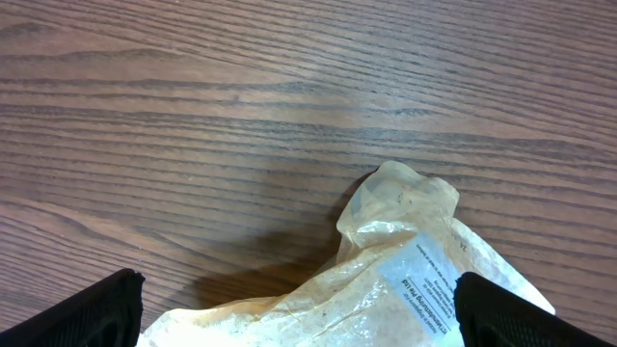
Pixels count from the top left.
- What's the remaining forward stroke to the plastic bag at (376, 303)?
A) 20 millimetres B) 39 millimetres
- B)
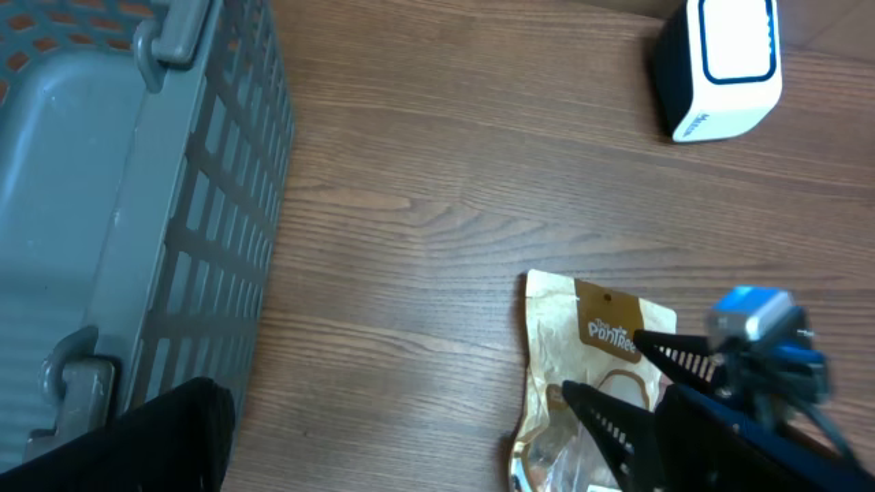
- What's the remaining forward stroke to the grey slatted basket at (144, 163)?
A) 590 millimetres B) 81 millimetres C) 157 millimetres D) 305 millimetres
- B)
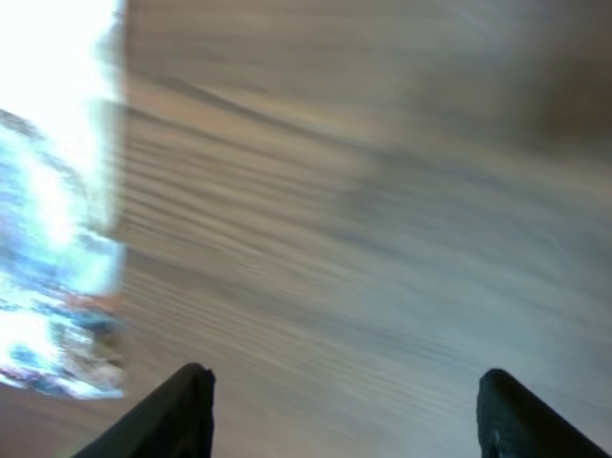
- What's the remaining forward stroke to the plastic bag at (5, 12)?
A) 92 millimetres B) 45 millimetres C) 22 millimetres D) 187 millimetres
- A)
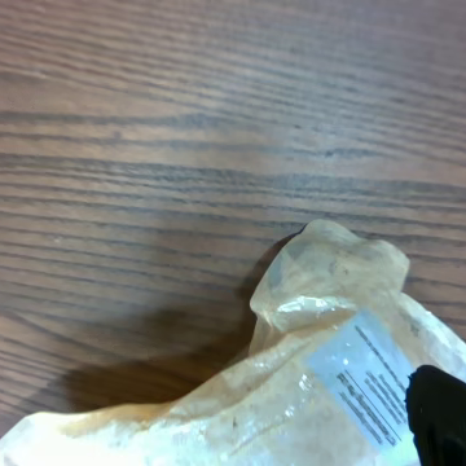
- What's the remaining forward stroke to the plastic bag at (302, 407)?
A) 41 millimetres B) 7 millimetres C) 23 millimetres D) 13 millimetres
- A)
